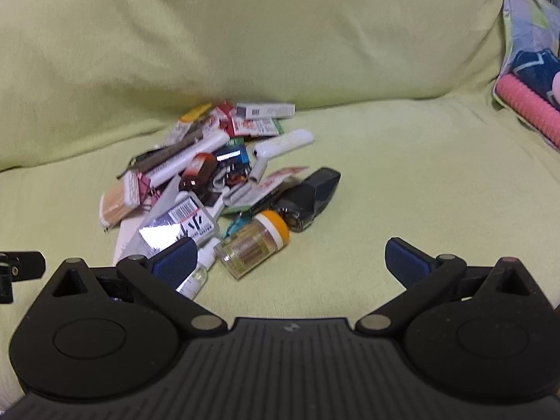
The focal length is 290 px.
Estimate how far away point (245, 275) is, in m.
0.303
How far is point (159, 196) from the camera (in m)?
0.377
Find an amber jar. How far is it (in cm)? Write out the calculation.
Position in the image: (255, 244)
Edge pixels: (223, 264), (284, 221)
Size in the image = √((284 − 223)² + (264 − 221)²) = 75 px
Physical size ≈ 8.0 cm
Distance = focal length × physical size / size in the image = 290 × 8.0 / 75 = 30.9 cm
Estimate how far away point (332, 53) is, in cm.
59.2
